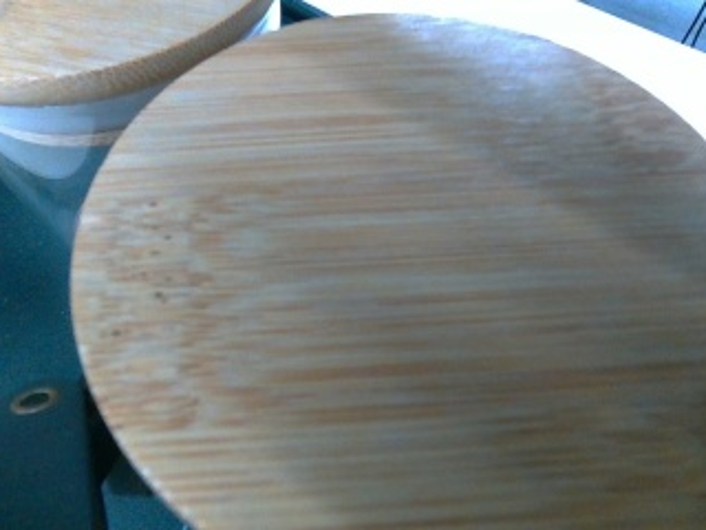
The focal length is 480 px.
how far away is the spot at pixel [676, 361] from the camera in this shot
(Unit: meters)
About 0.063 m
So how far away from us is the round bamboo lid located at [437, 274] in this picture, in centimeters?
About 6.6 cm
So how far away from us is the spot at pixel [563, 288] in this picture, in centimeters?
About 6.6 cm
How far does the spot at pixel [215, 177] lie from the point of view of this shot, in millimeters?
About 72 mm
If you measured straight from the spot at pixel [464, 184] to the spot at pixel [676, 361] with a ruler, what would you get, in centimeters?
About 3.6 cm
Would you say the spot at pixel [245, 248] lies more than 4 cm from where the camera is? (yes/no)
Yes
